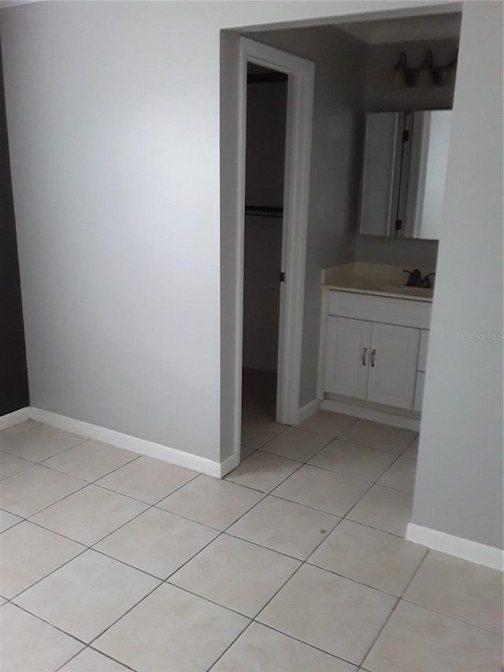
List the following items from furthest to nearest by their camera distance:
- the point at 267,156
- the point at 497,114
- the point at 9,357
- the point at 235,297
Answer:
the point at 267,156, the point at 9,357, the point at 235,297, the point at 497,114

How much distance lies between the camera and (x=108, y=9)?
115 inches

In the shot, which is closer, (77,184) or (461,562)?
(461,562)

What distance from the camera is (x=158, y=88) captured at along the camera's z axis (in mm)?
2863

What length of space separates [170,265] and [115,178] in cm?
53

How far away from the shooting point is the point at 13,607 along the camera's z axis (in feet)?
7.32

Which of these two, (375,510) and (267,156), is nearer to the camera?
(375,510)

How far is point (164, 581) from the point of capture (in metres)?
2.39

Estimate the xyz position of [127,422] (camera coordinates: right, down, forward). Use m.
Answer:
(-0.69, 0.48, 3.44)

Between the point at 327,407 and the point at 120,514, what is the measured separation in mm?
1721

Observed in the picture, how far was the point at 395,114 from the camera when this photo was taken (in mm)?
3834

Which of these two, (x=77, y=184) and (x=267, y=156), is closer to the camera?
(x=77, y=184)

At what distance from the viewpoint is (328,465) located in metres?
3.33

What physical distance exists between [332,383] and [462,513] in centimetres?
158

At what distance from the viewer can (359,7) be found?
2.36 m

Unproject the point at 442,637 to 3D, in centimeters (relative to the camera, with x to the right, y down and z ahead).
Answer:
(66, 104, 213)

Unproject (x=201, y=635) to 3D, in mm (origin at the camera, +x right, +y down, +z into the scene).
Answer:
(-171, 1024, 2117)

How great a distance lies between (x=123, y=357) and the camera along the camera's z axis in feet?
11.0

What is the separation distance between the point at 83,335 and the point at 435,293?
199cm

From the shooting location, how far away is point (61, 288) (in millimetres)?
3490

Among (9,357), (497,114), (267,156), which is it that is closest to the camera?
(497,114)

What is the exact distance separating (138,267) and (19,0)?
1479 mm

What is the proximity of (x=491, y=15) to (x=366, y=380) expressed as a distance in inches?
88.1
